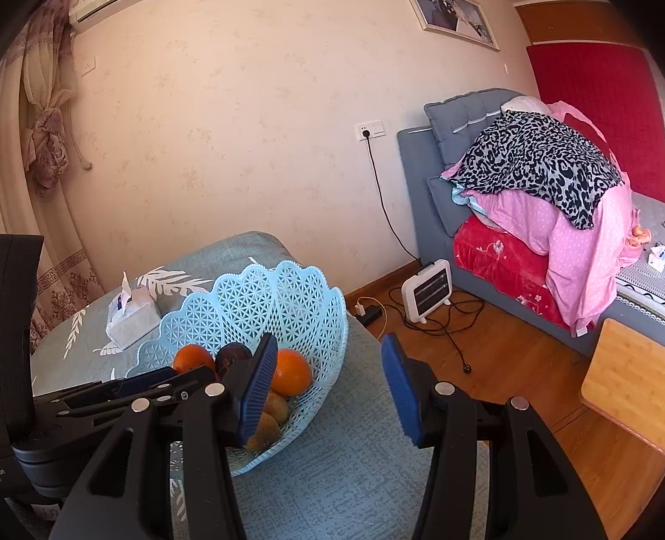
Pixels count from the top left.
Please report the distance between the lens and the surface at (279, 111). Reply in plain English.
Maybe 103.2 cm.
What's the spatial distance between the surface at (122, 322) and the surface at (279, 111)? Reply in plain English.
Straight line: 110.1 cm.
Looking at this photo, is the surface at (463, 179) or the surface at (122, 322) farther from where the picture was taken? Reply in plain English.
The surface at (463, 179), by depth.
